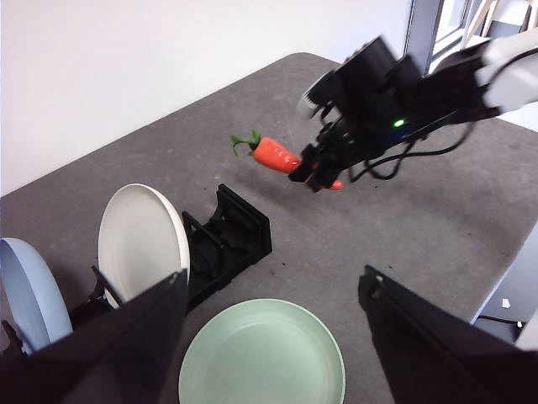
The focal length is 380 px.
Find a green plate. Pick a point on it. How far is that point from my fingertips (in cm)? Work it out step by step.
Where the fingertips would meet: at (274, 279), depth ≈ 13.3 cm
Green plate: at (264, 351), depth ≈ 50.2 cm
Ahead = object depth - fingertip depth = 50.2 - 13.3 = 36.9 cm
Right of the fingertips ≈ -1.4 cm
Down from the fingertips ≈ 16.8 cm
Distance = √(ahead² + right² + down²) = √(36.9² + (-1.4)² + 16.8²) = 40.6 cm
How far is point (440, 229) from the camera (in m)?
0.633
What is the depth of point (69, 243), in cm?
65.5
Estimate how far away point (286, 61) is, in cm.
109.9
